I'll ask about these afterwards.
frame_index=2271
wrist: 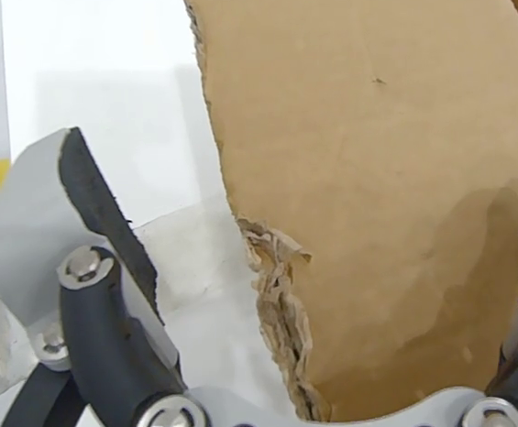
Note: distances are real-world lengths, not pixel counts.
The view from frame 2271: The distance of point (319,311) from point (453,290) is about 4 cm.
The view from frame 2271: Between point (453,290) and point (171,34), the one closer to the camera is point (453,290).
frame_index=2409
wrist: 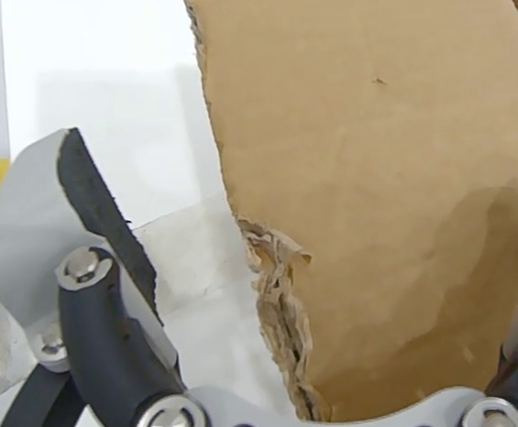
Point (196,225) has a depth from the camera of 25 cm.
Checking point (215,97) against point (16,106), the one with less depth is point (215,97).
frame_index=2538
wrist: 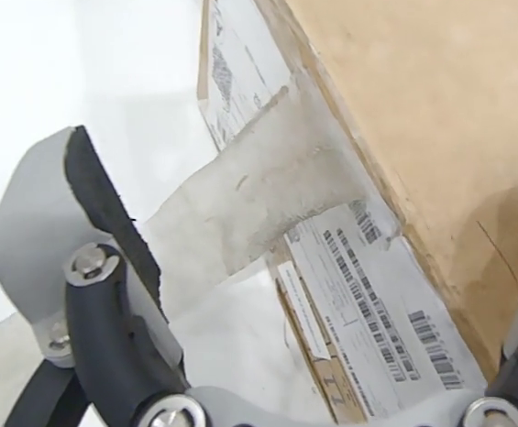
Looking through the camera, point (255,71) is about 18 cm away.
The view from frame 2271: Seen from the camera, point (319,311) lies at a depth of 12 cm.
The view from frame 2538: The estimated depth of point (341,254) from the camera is 16 cm.
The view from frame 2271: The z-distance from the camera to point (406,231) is 11 cm.
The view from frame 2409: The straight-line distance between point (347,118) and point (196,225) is 14 cm.
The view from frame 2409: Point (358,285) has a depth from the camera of 12 cm.
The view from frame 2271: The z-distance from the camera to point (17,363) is 22 cm.
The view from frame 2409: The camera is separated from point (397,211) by 12 cm.
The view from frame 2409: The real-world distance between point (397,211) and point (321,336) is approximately 4 cm.
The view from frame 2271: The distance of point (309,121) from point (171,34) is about 21 cm.
